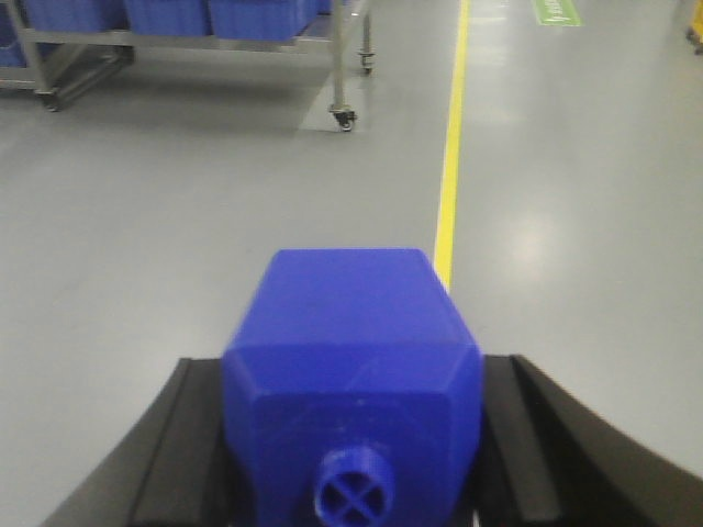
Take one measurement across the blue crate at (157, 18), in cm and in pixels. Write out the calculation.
Actual size ≈ 34.5 cm
Edge pixels: (129, 18), (208, 18)
Apparent size = 208 − 129 = 79 px
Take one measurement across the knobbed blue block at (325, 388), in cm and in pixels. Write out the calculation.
Actual size ≈ 4.3 cm
Edge pixels: (223, 388), (480, 388)
Apparent size = 480 − 223 = 257 px
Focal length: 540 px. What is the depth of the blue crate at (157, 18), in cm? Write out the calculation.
Depth = focal length × actual size / apparent size = 540 × 34.5 / 79 = 235.8 cm
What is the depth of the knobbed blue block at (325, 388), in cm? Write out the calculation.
Depth = focal length × actual size / apparent size = 540 × 4.3 / 257 = 9.0 cm
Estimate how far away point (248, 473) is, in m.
0.088
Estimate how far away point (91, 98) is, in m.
2.870
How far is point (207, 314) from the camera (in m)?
1.553
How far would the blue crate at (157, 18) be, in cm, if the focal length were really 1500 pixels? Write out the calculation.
Depth = focal length × actual size / apparent size = 1500 × 34.5 / 79 = 655.1 cm
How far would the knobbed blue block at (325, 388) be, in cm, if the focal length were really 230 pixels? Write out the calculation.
Depth = focal length × actual size / apparent size = 230 × 4.3 / 257 = 3.8 cm
